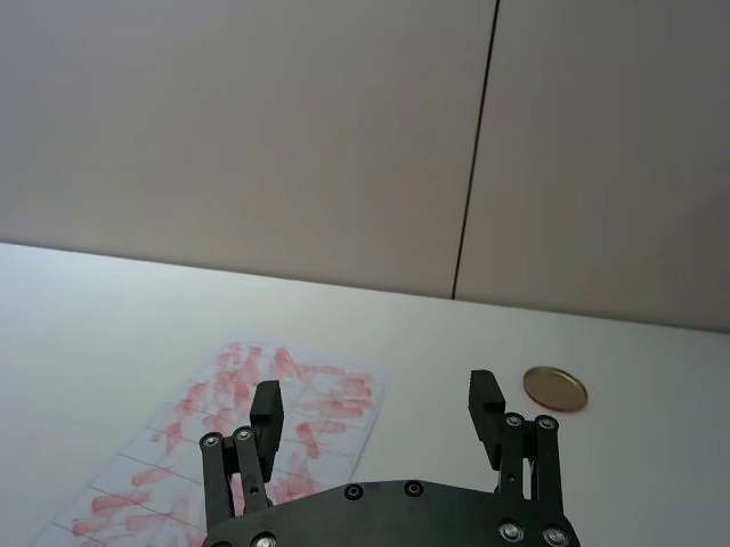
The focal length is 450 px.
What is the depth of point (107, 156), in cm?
61.7
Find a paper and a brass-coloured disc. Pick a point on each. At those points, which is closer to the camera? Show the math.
Paper: at (145, 500), depth ≈ 35.6 cm
Brass-coloured disc: at (553, 388), depth ≈ 48.1 cm
Depths: 35.6 < 48.1
Closer to the camera: paper
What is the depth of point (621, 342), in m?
0.557
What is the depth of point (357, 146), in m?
0.553
